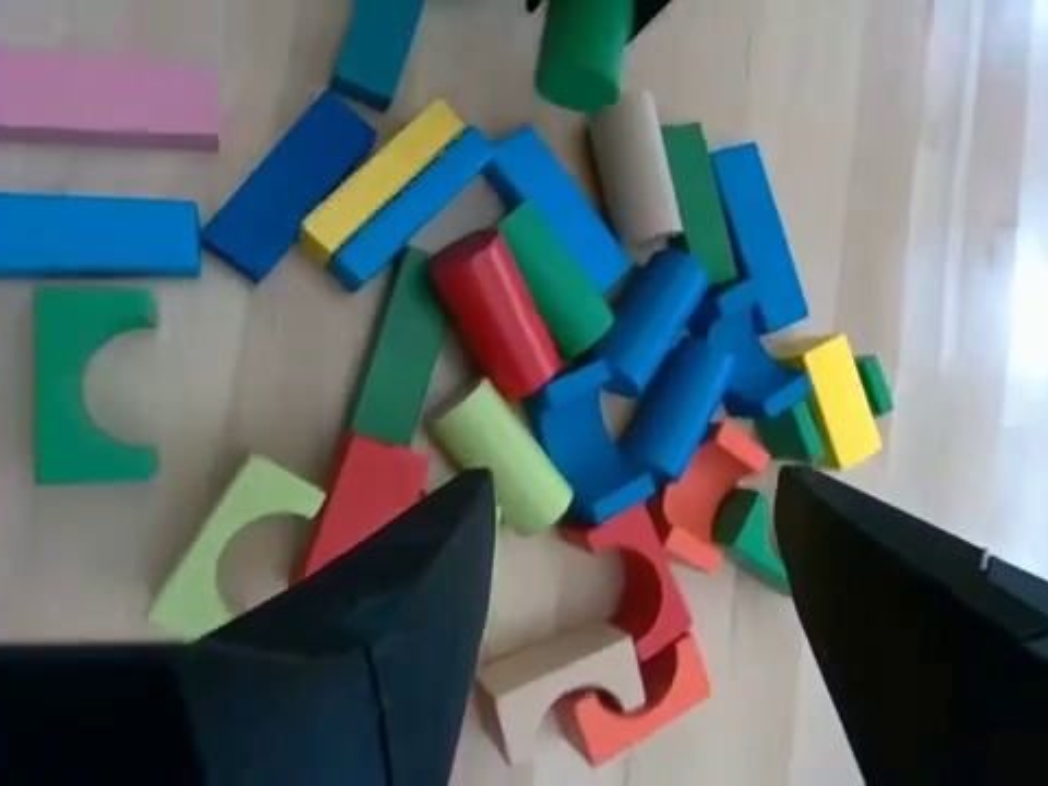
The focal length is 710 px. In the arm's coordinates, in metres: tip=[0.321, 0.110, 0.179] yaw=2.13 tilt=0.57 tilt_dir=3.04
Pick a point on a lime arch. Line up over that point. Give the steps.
Lime arch: pixel (206, 555)
Going straight down, the gripper lands at: (418, 476)
Offset right in the image ≈ -0.073 m
Offset up in the image ≈ -0.024 m
Image right, in the arm's axes = (cos(yaw), sin(yaw)) = (cos(2.13), sin(2.13)) = (-0.531, 0.848)
Image up, in the arm's axes = (-sin(yaw), cos(yaw)) = (-0.848, -0.531)
Move = offset right * image right + offset up * image up = -0.073 * (-0.531, 0.848) + (-0.024) * (-0.848, -0.531) = (0.059, -0.049) m
Goal = tip + move = (0.321, 0.110) + (0.059, -0.049) = (0.380, 0.061) m
Length of the move = sqrt(0.059^2 + (-0.049)^2) = 0.077 m
Already lined up (within 0.02 m)? 0.077 >= 0.02, so no
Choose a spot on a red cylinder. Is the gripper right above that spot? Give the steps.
Red cylinder: pixel (498, 306)
Going straight down, the gripper lands at: (418, 476)
Offset right in the image ≈ 0.022 m
Offset up in the image ≈ 0.063 m
Image right, in the arm's axes = (cos(yaw), sin(yaw)) = (cos(2.13), sin(2.13)) = (-0.531, 0.848)
Image up, in the arm's axes = (-sin(yaw), cos(yaw)) = (-0.848, -0.531)
Move = offset right * image right + offset up * image up = 0.022 * (-0.531, 0.848) + 0.063 * (-0.848, -0.531) = (-0.065, -0.015) m
Goal = tip + move = (0.321, 0.110) + (-0.065, -0.015) = (0.256, 0.095) m
Length of the move = sqrt((-0.065)^2 + (-0.015)^2) = 0.067 m
Lined up (within 0.02 m)? 0.067 >= 0.02, so no
